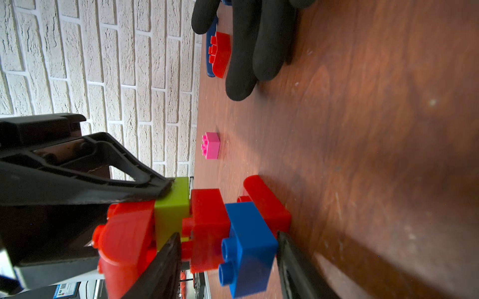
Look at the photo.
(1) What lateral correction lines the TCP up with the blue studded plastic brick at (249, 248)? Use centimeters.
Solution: 0.8 cm to the right
